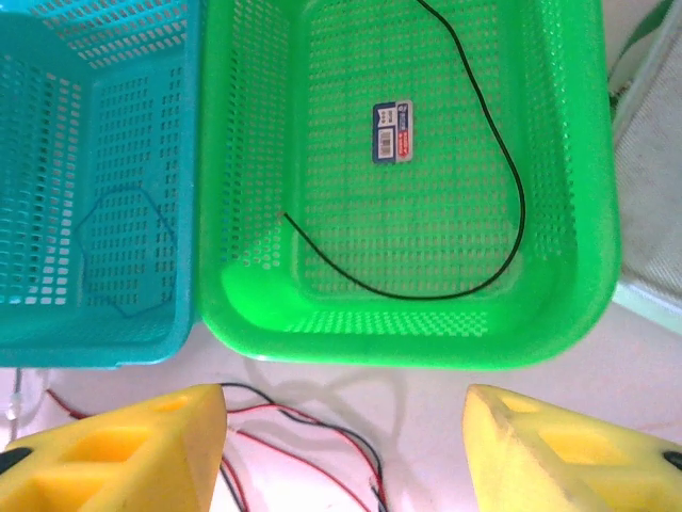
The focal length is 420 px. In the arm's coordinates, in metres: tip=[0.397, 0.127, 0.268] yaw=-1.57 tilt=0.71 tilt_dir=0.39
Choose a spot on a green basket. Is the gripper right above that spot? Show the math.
Green basket: pixel (597, 161)
Spot straight below the gripper: (425, 361)
Error right in the picture ≈ 0.093 m
Error up in the picture ≈ 0.106 m
Picture right, in the arm's axes = (cos(yaw), sin(yaw)) = (cos(-1.57), sin(-1.57)) = (0.001, -1.000)
Picture up, in the arm's axes = (-sin(yaw), cos(yaw)) = (1.000, 0.001)
Move = error right × picture right + error up × picture up = 0.093 × (0.001, -1.000) + 0.106 × (1.000, 0.001) = (0.106, -0.093) m
Target = tip + move = (0.397, 0.127) + (0.106, -0.093) = (0.503, 0.034) m
Length of the move = √(0.106² + (-0.093)²) = 0.141 m
Lined up (within 0.02 m)? 0.141 ≥ 0.02, so no
